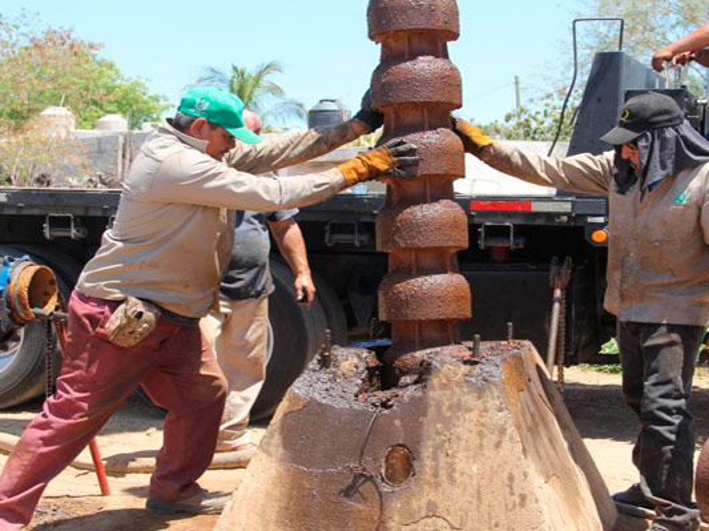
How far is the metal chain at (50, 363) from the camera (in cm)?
518.4
